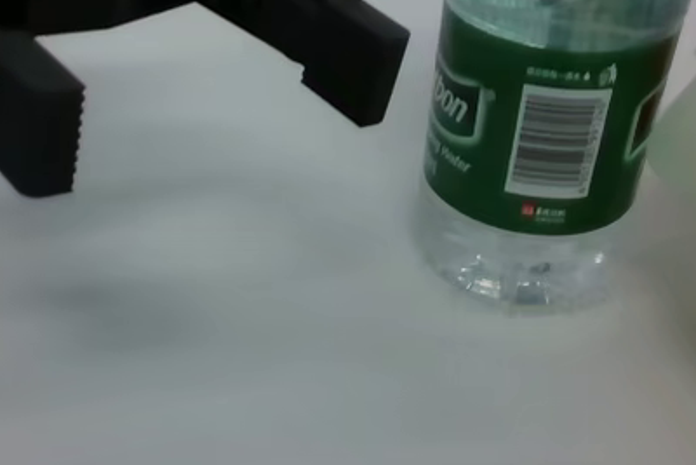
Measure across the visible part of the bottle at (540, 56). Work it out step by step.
True size ≈ 5.5 cm
Opposite edges: (440, 43), (664, 73)
Size in the image = √((664 − 440)² + (73 − 43)²) = 226 px
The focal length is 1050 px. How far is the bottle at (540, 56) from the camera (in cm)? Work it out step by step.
Depth = focal length × true size / size in the image = 1050 × 5.5 / 226 = 25.6 cm
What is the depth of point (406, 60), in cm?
42.3
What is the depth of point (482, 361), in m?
0.282
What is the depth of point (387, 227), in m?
0.330
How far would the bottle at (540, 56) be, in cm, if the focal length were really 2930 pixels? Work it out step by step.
Depth = focal length × true size / size in the image = 2930 × 5.5 / 226 = 71.3 cm
